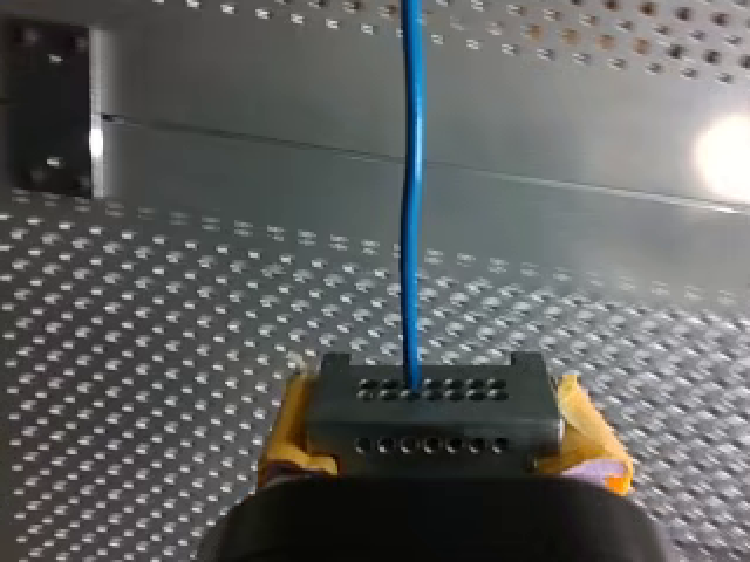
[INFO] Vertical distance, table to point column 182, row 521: 0.0 in
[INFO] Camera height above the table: 16.8 in
